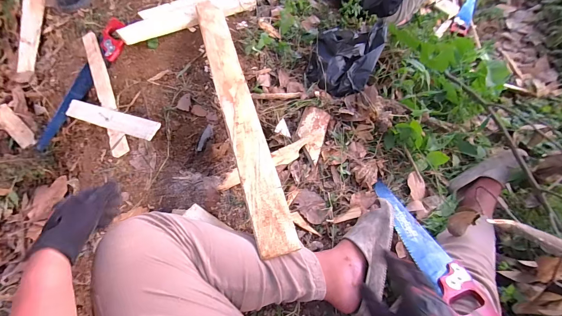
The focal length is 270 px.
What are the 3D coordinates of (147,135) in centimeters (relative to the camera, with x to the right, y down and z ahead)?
(-33.6, -5.6, 68.8)

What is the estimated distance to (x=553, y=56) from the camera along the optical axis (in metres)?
1.723

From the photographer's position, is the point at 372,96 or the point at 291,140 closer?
the point at 291,140

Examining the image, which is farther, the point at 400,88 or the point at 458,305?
the point at 400,88

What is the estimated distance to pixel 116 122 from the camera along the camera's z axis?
743mm

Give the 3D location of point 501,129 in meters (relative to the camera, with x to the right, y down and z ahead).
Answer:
(0.744, -0.097, 0.924)

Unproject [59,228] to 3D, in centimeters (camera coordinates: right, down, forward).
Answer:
(-32.5, 10.3, 40.1)

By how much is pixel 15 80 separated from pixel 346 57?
117.2 cm

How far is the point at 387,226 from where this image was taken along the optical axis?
64.7cm

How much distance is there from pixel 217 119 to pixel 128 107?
25.2 cm

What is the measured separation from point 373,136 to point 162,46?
0.751 m

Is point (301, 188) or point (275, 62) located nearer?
point (301, 188)

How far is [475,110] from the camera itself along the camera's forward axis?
105.9 cm

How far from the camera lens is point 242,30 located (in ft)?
3.223

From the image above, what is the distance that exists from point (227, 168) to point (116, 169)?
28.4 centimetres

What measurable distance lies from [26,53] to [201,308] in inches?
45.73

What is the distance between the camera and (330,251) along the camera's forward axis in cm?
61.9

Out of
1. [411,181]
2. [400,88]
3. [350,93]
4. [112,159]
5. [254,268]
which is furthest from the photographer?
[400,88]

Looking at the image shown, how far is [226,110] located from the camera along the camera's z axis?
2.351 ft

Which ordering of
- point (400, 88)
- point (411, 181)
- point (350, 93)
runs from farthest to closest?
1. point (400, 88)
2. point (350, 93)
3. point (411, 181)

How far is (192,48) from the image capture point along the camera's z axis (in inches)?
36.08

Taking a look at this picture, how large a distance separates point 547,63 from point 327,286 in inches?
80.46

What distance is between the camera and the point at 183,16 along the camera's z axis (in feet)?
3.058
